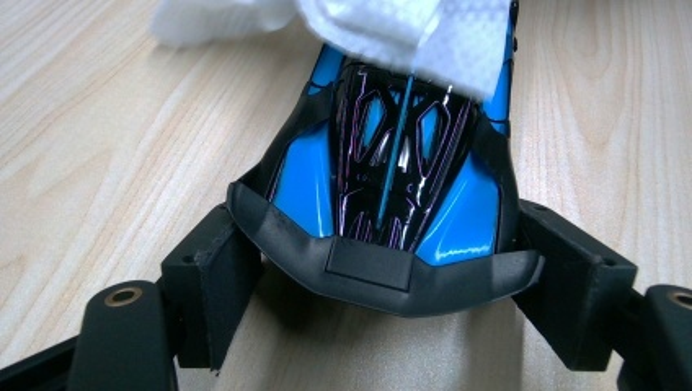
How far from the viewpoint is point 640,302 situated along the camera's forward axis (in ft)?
0.203

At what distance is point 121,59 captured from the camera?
150 millimetres

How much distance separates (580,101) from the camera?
0.138m

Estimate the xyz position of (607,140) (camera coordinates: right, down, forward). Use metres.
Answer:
(0.095, -0.020, 0.128)

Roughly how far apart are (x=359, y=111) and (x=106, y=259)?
88 mm

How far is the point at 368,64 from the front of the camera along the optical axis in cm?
9.8

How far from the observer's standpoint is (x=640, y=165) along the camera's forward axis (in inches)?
4.83

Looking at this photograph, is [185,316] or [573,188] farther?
[573,188]

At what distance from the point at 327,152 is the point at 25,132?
0.413ft

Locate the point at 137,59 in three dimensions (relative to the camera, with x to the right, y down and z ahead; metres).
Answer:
(-0.089, -0.058, 0.150)

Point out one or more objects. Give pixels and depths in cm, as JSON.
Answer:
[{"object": "toy car", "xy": [392, 163], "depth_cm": 8.8}]

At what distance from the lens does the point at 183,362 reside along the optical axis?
68 mm

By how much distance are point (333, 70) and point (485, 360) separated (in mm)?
86

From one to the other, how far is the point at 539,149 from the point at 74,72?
18.7cm

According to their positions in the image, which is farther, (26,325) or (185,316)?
(26,325)

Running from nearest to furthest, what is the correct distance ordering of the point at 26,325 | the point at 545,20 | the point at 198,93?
the point at 26,325 → the point at 198,93 → the point at 545,20

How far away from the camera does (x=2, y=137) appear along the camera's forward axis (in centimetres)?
12.9

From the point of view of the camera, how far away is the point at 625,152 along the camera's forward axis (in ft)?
0.412
